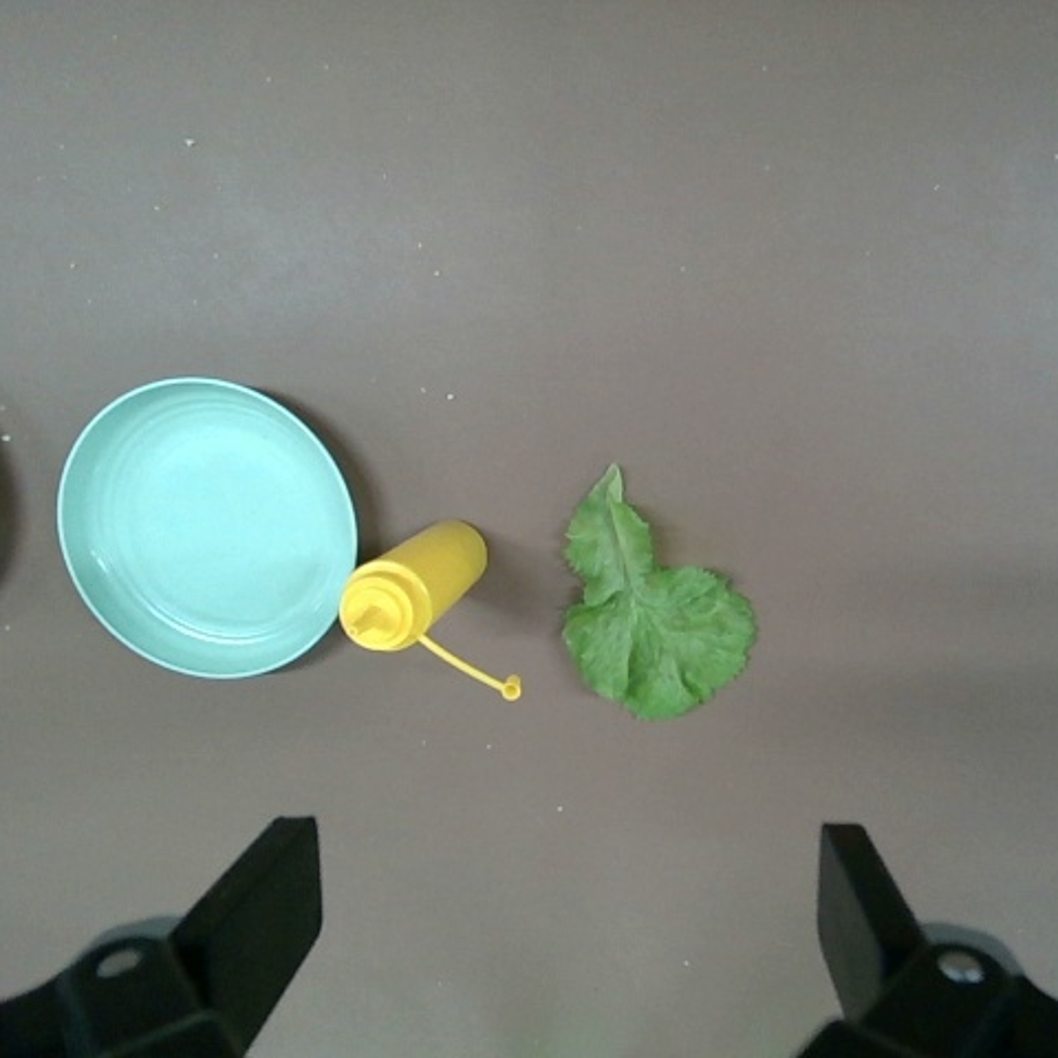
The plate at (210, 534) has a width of 19.7 cm.
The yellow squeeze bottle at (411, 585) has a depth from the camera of 42.9 cm.
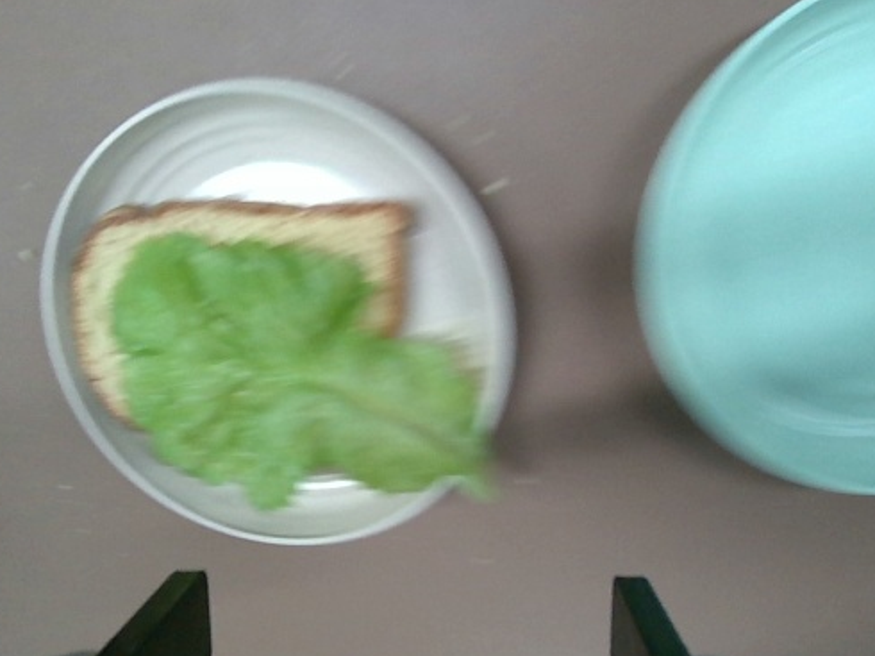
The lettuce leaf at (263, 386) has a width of 9.6 cm.
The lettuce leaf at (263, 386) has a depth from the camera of 28.7 cm.
